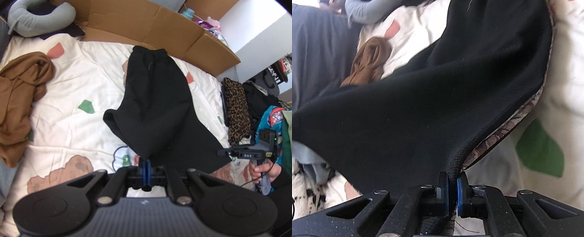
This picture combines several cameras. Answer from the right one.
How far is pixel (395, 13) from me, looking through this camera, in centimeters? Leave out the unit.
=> 64
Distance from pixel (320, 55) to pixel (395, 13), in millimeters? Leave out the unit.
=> 363
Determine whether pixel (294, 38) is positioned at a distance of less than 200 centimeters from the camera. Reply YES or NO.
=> YES
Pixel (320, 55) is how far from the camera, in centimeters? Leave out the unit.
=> 75
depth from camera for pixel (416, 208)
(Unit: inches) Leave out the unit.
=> 3
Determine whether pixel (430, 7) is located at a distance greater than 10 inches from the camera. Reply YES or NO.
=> YES
